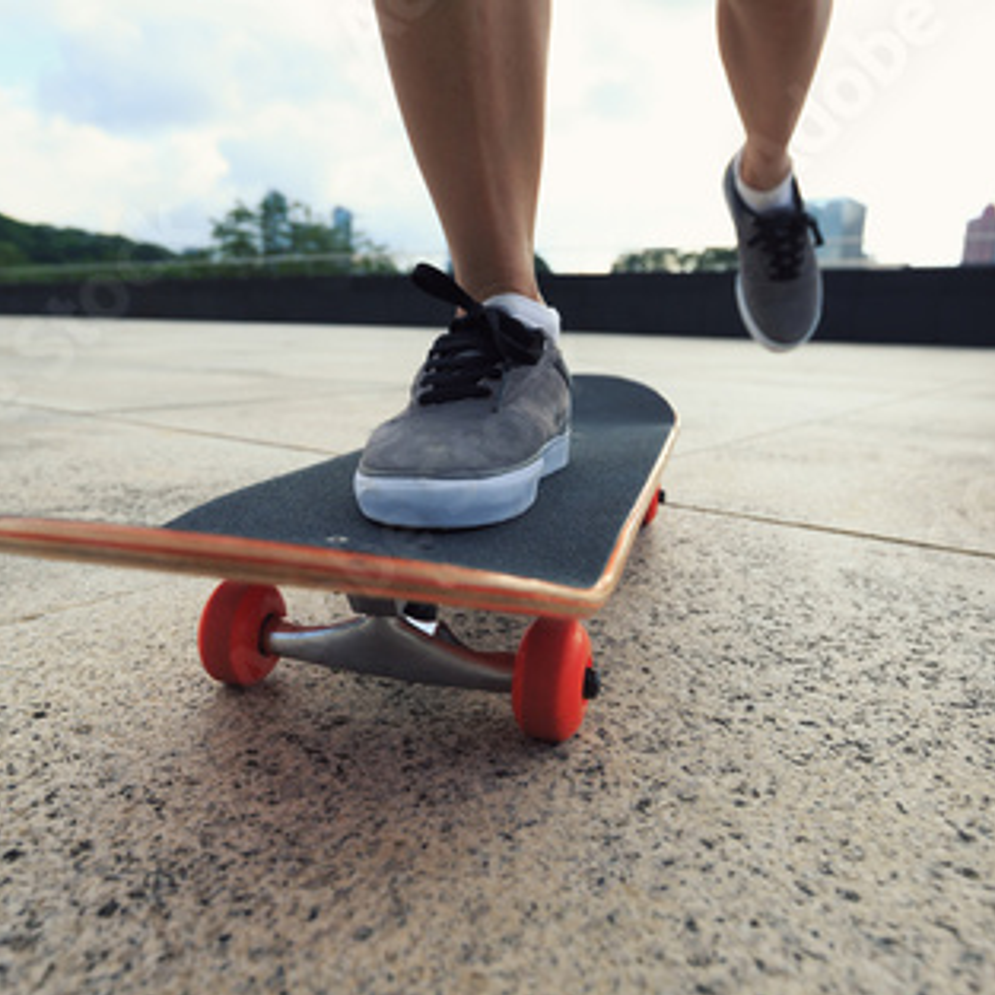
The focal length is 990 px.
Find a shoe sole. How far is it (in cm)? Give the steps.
Position in the image: (456, 494)
Edges: (360, 510), (567, 462)
Span in the image = sqrt((567 - 360)**2 + (510 - 462)**2) = 212 px
Physical span ~ 10.9 cm
Distance = focal length * physical span / span in the image = 990 * 10.9 / 212 = 50.9 cm
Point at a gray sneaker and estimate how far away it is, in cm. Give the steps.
Position in the image: (472, 424)
Edges: (414, 526), (522, 325)
Span in the image = sqrt((522 - 414)**2 + (526 - 325)**2) = 228 px
Physical span ~ 12.6 cm
Distance = focal length * physical span / span in the image = 990 * 12.6 / 228 = 54.7 cm
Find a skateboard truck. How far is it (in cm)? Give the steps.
Position in the image: (402, 653)
Edges: (198, 624), (599, 681)
Span in the image = sqrt((599 - 198)**2 + (681 - 624)**2) = 405 px
Physical span ~ 19.2 cm
Distance = focal length * physical span / span in the image = 990 * 19.2 / 405 = 46.9 cm
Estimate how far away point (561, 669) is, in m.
0.43
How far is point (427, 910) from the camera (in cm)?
34.5
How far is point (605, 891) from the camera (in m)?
0.35
